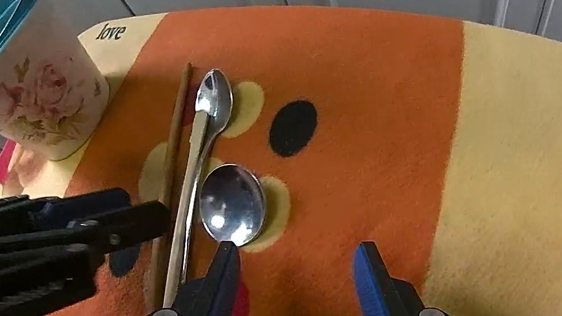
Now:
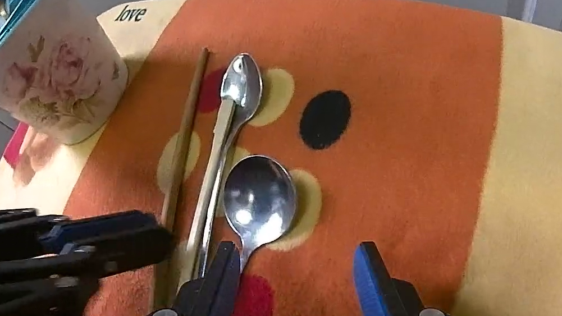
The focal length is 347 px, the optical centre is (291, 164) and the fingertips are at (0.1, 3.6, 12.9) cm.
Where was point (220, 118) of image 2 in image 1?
[195, 131]
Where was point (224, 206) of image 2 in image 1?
[201, 212]
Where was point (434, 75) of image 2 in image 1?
[398, 79]
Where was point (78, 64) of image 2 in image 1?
[62, 83]
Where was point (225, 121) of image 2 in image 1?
[200, 133]
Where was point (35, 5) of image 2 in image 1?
[20, 26]
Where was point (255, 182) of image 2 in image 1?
[228, 190]
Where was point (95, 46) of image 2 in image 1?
[77, 65]
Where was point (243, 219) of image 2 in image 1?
[218, 224]
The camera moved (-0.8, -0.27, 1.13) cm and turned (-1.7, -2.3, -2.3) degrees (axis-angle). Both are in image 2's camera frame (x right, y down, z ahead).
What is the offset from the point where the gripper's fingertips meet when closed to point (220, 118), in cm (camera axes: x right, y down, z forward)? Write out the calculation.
Same point in image 1: (195, 131)
Lens distortion: small
Without the rotation = (195, 131) rotated by (1.7, 2.3, 2.3) degrees = (211, 117)
Parallax in x = 211 − 220 = -9 px, too small to triangulate
Depth by eye ≈ 19.5 cm
Right of the camera = (x − centre x) × depth ÷ focal length = (220 − 291) × 19.5 ÷ 347 = -4.0 cm
Down from the camera = (y − centre y) × depth ÷ focal length = (118 − 164) × 19.5 ÷ 347 = -2.6 cm
From the fingertips = (right, down, depth) − fingertips = (-4.0, -2.6, 19.5) − (0.1, 3.6, 12.9) = (-4.1, -6.2, 6.6) cm
If I closed now, would that point be between the fingertips? no
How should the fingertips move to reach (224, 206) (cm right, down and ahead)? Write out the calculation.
Same point in image 1: (201, 212)
Lens distortion: too large to triangulate
Depth by eye ≈ 16.4 cm
Right of the camera = (x − centre x) × depth ÷ focal length = (224 − 291) × 16.4 ÷ 347 = -3.2 cm
Down from the camera = (y − centre y) × depth ÷ focal length = (206 − 164) × 16.4 ÷ 347 = 2.0 cm
From the fingertips = (right, down, depth) − fingertips = (-3.2, 2.0, 16.4) − (0.1, 3.6, 12.9) = (-3.3, -1.6, 3.5) cm
If I closed now, would that point be between the fingertips? no
